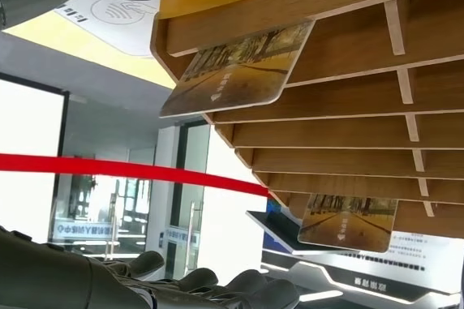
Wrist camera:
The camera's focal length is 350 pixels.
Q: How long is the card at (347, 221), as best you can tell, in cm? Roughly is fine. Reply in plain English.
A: Measured along its longest side, the card at (347, 221) is about 5 centimetres.
